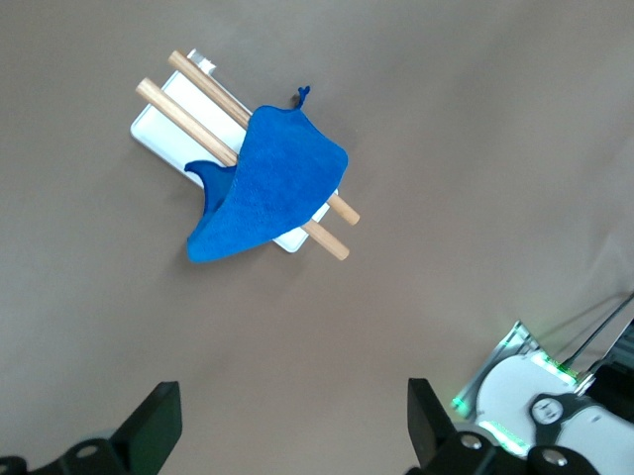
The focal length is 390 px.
Point [82, 82] lies at roughly three hundred ninety-nine millimetres from the camera.
Looking at point [491, 206] and point [333, 23], the one further back is point [491, 206].
Seen from the camera, point [291, 99] lies at a depth of four hundred seventy-six millimetres.
Between point [491, 206] and point [70, 16], the distance is five hundred ninety-nine millimetres.
Looking at point [529, 274] and point [147, 142], the one further back is point [529, 274].
Relative to the camera, point [70, 16] sits at a depth of three hundred eighty-six millimetres.
The direct distance between point [333, 23] and point [82, 82] works out to two hundred ninety-seven millimetres.
